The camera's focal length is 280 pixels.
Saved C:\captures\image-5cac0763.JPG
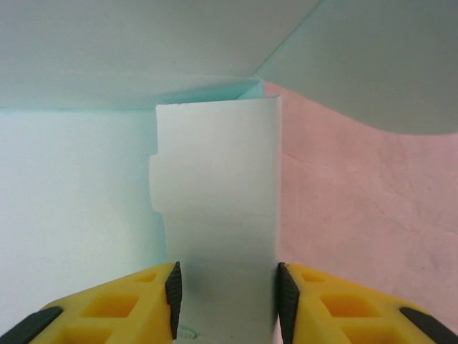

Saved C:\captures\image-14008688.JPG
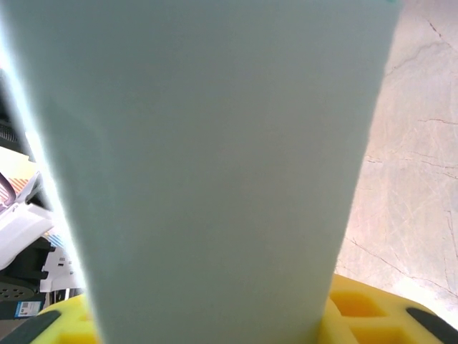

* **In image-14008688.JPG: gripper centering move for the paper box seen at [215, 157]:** 0 in to the left and 2 in up
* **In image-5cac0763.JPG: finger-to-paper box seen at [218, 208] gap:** 1 in
